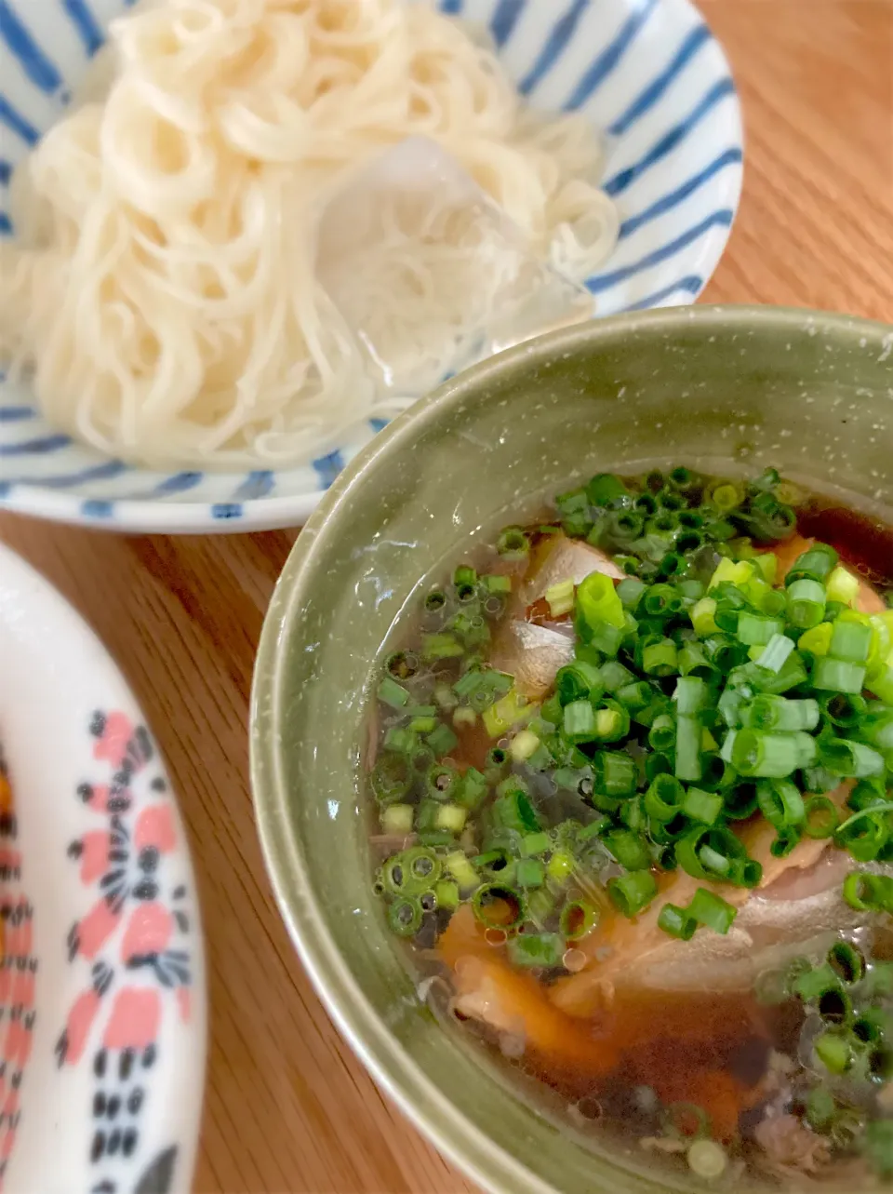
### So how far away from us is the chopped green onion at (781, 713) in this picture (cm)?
~17.8 cm.

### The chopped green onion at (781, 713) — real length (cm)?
~1.0 cm.

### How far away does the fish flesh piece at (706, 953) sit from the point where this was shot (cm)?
~19.4 cm.

